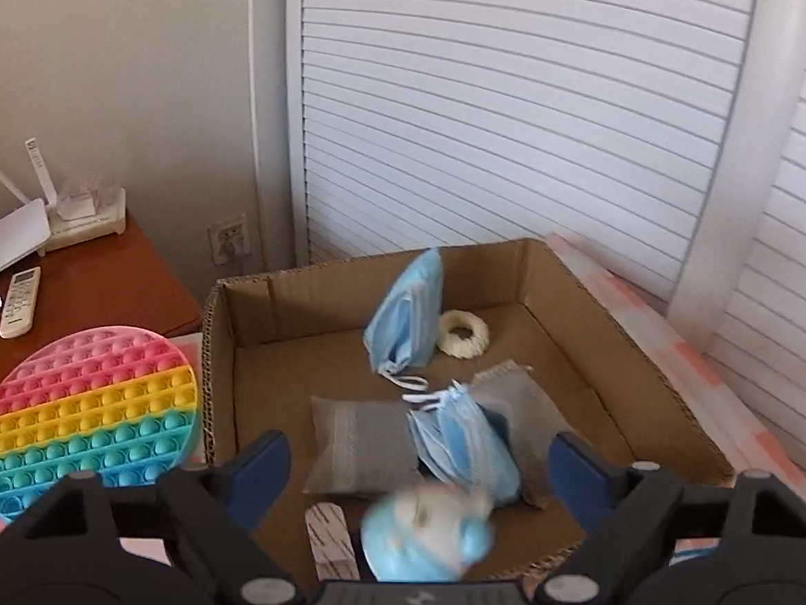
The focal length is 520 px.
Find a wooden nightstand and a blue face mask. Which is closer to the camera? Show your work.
Wooden nightstand: at (108, 279), depth ≈ 54.8 cm
Blue face mask: at (400, 335), depth ≈ 33.0 cm
Comparison: 33.0 < 54.8
Closer to the camera: blue face mask
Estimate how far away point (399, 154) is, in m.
0.715
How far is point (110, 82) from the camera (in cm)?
64.8
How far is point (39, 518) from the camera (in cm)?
7.2
